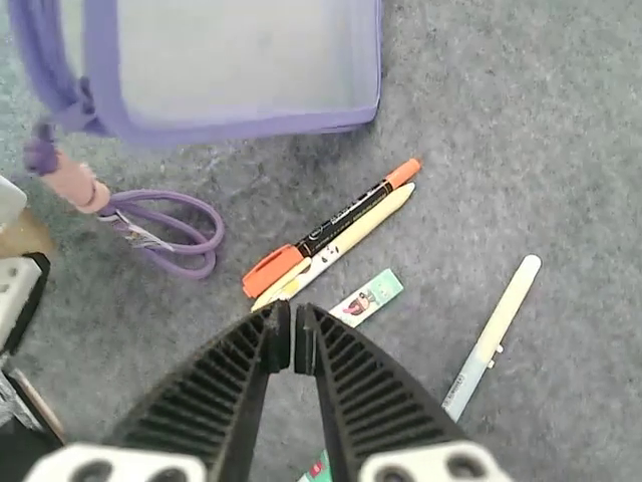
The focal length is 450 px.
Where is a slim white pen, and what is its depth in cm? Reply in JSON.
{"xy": [489, 343], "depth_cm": 29.0}
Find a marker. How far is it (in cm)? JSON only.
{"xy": [275, 265], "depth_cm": 27.5}
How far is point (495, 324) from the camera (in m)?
0.295
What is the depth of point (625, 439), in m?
0.302
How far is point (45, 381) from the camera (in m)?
0.252
